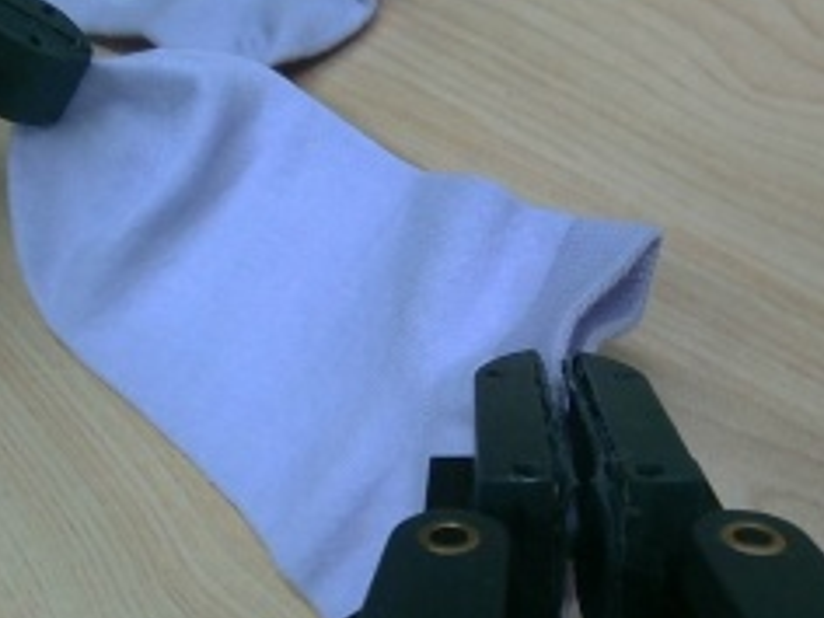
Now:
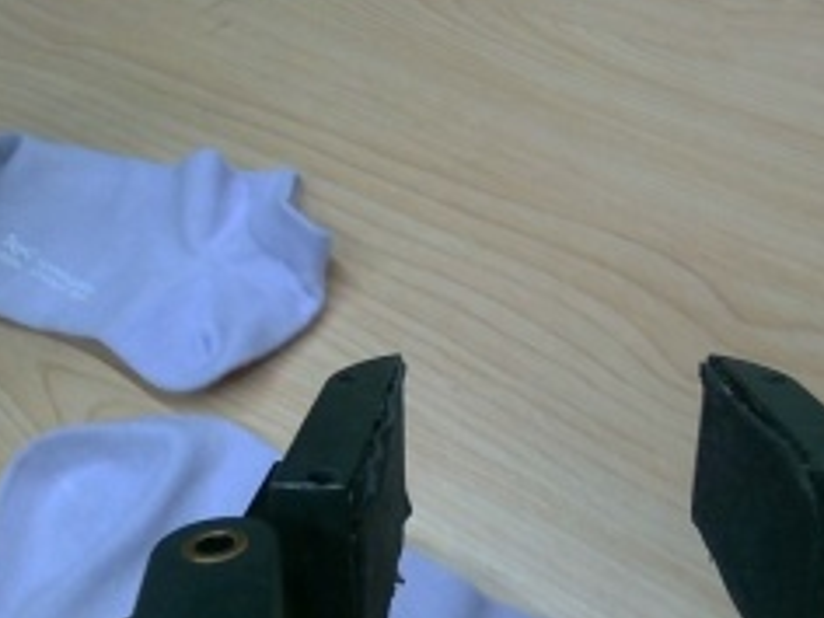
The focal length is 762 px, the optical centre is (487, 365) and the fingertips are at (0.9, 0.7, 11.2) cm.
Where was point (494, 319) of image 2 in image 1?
[552, 31]
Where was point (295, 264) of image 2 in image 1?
out of view
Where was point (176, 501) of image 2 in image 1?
[217, 156]
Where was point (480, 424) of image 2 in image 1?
[533, 125]
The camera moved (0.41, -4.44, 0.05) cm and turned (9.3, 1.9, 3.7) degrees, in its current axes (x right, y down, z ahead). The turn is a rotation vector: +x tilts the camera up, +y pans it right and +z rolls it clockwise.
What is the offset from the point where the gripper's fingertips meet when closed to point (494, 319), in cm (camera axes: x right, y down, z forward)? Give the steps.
Match in image 1: (552, 31)
Lens distortion: small
With the camera's turn undone = (552, 31) rotated by (-9.3, -1.9, -3.7) degrees = (507, 168)
Shift in y = 168 − 319 = -151 px
Pixels from centre = 168 − 365 = -197 px
Depth = (focal length × move down − pixels from centre × move ahead) / shift = (762 × (-4.44) − (-197) × 0.05) / (-151) = (-3383.28 − (-9.85)) / (-151) = -3373.43 / (-151) = 22.3 cm
Right of the camera = (x − centre x) × depth / focal length = (494 − 487) × 22.3 / 762 = 0.2 cm
Down from the camera = (y − centre y) × depth / focal length = (319 − 365) × 22.3 / 762 = -1.3 cm
From the fingertips = (right, down, depth) − fingertips = (0.2, -1.3, 22.3) − (0.9, 0.7, 11.2) = (-0.7, -2.0, 11.1) cm
Between the fingers? no
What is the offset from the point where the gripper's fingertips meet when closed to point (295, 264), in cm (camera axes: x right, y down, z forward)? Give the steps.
Match in image 1: out of view, so can't triangulate
Depth by eye ≈ 23.6 cm
Right of the camera = (x − centre x) × depth / focal length = (295 − 487) × 23.6 / 762 = -5.9 cm
Down from the camera = (y − centre y) × depth / focal length = (264 − 365) × 23.6 / 762 = -3.1 cm
From the fingertips = (right, down, depth) − fingertips = (-5.9, -3.1, 23.6) − (0.9, 0.7, 11.2) = (-6.8, -3.8, 12.4) cm
Between the fingers? no
